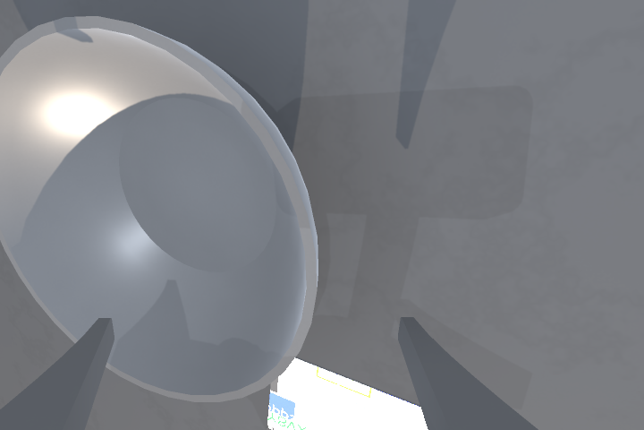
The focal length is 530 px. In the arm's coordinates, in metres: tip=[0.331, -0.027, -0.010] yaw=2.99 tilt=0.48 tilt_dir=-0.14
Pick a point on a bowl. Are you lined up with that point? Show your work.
Bowl: pixel (149, 206)
Where the gripper would land: (286, 290)
Gap right in the picture ≈ -0.067 m
Gap up in the picture ≈ 0.009 m
Picture right, in the arm's axes = (cos(yaw), sin(yaw)) = (cos(2.99), sin(2.99)) = (-0.989, 0.151)
Picture up, in the arm's axes = (-sin(yaw), cos(yaw)) = (-0.151, -0.989)
Move = gap right · picture right + gap up · picture up = -0.067 · (-0.989, 0.151) + 0.009 · (-0.151, -0.989) = (0.065, -0.019) m
Goal = tip + move = (0.331, -0.027) + (0.065, -0.019) = (0.396, -0.046) m
Distance to move = √(0.065² + (-0.019)²) = 0.068 m
Lined up (within 0.02 m)? 0.068 ≥ 0.02, so no
